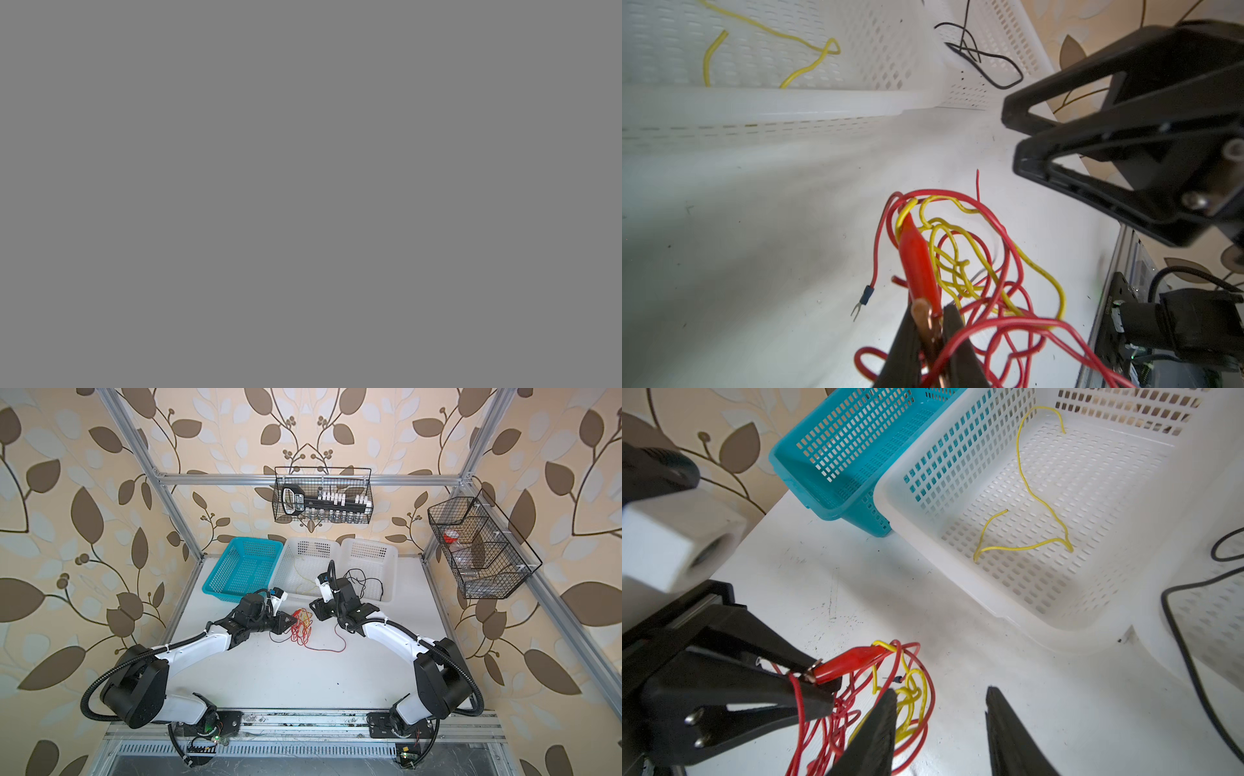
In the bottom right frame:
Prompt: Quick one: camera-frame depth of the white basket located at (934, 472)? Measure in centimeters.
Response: 28.5 centimeters

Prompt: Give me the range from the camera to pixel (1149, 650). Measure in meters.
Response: 0.123 meters

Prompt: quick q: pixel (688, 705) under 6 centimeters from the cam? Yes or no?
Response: no

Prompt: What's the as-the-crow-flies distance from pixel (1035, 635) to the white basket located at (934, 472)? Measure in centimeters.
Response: 22.7 centimeters

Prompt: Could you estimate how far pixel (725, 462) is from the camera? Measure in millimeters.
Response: 463 millimeters

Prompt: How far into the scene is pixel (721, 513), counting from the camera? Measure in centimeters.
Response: 9.2 centimeters

